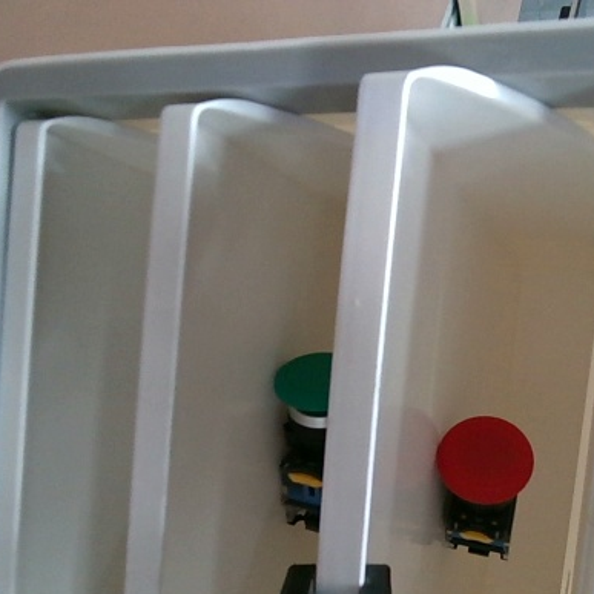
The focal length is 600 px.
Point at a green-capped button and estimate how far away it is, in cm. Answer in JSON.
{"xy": [303, 386], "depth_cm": 23.8}
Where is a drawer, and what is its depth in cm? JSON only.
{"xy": [384, 307], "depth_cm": 14.4}
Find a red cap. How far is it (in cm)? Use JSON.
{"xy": [482, 459], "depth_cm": 25.2}
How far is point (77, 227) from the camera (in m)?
0.211
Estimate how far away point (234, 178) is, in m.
0.194
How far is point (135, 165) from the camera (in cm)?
22.8
